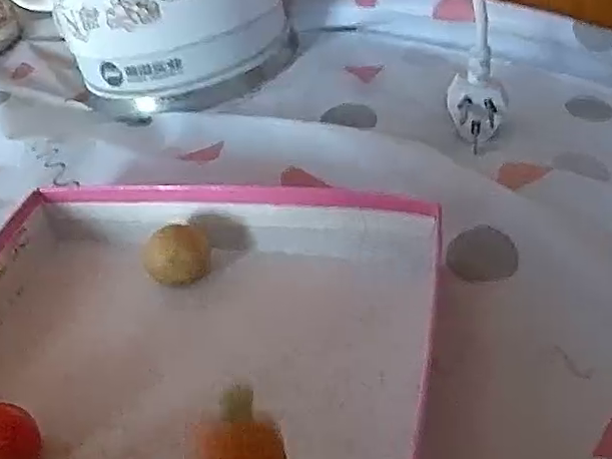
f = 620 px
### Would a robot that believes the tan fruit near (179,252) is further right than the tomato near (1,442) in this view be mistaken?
No

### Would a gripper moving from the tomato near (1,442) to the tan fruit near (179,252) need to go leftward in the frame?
No

